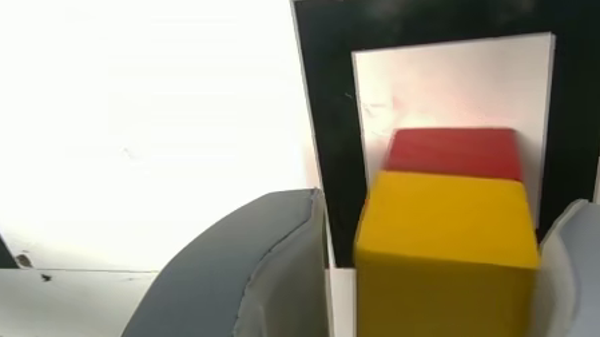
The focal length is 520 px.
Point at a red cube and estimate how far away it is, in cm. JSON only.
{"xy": [456, 151], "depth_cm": 16.0}
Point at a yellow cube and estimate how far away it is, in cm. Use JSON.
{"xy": [445, 277], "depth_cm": 11.1}
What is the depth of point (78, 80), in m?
0.201
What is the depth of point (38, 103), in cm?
21.1
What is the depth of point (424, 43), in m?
0.166
